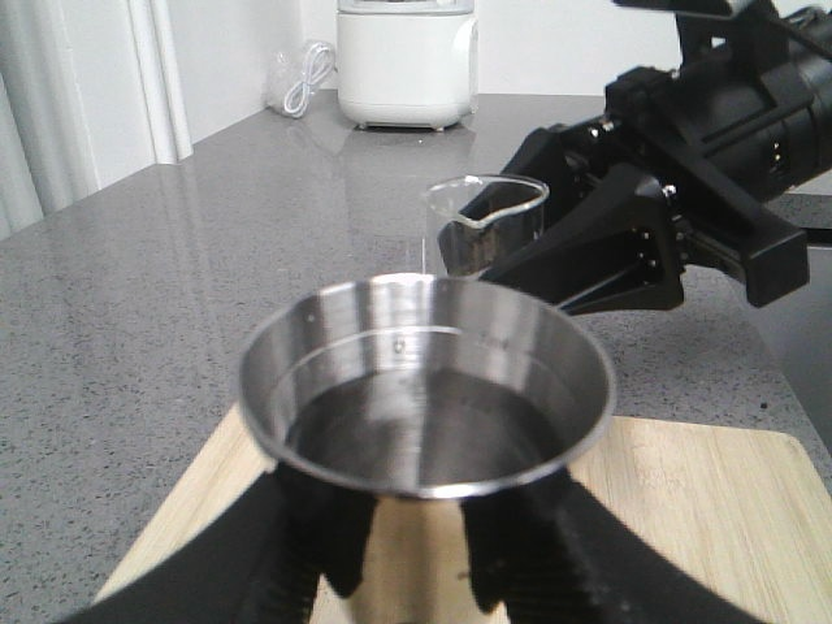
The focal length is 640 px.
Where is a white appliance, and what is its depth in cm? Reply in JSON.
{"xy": [406, 51], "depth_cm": 90.5}
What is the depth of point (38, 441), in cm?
33.5
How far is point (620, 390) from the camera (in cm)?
37.3
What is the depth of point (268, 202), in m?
0.68
